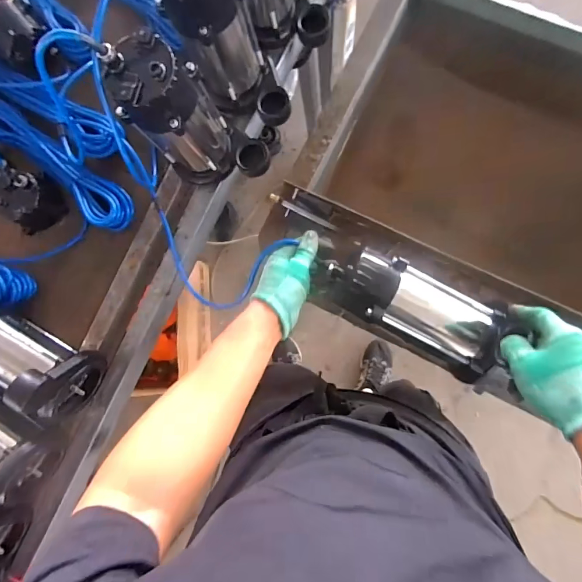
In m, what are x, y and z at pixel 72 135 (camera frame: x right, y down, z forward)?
(-0.352, -0.250, 0.596)

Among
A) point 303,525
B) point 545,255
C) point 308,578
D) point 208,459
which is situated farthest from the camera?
point 545,255

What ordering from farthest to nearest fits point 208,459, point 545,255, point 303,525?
point 545,255, point 208,459, point 303,525

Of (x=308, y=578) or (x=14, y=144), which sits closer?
(x=308, y=578)

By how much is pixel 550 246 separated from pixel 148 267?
1.056 m

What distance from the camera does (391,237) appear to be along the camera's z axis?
0.592 meters

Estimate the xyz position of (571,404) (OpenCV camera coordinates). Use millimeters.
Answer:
(252, 102, 334)

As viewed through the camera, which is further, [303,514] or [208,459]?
[208,459]

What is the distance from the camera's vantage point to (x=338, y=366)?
4.385ft

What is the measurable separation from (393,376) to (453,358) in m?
0.874

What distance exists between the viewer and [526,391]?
1.211 feet

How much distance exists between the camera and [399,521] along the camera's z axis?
11.04 inches

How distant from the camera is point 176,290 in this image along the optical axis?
2.190 ft

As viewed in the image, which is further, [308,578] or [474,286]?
[474,286]

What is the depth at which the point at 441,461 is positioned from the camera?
14.71 inches

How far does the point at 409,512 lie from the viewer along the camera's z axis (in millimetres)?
290

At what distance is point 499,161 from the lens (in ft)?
3.486

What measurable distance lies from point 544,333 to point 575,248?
0.778 m

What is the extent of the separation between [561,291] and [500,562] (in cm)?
100.5

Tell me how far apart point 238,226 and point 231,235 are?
71 mm

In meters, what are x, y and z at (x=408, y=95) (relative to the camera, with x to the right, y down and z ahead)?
(0.356, -0.592, 1.122)

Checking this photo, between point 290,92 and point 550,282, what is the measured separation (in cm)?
108.0

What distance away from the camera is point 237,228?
1.458m
